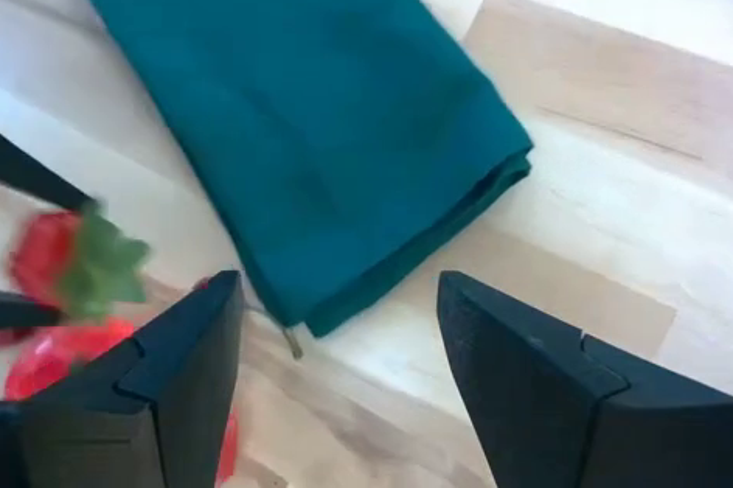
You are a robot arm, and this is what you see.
Direction to move the gripper sideways, away from the small red strawberry at x=59, y=264: right.
The horizontal direction the folded teal cloth at x=308, y=114 must move in the image to reach the small red strawberry at x=59, y=264 is left.
The vertical direction in the picture that takes the small red strawberry at x=59, y=264 to the folded teal cloth at x=308, y=114 is up.
